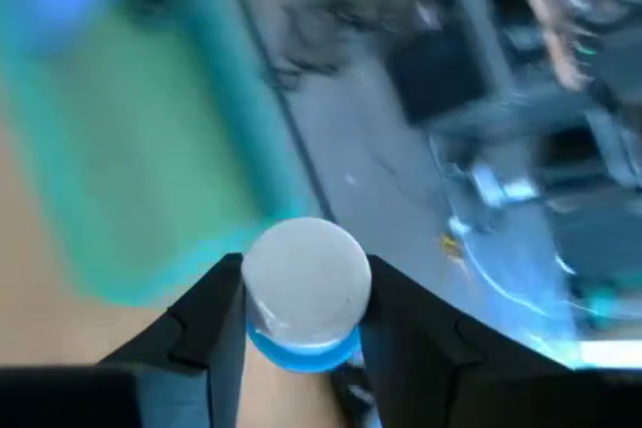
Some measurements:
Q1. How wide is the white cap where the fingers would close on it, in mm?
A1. about 25 millimeters

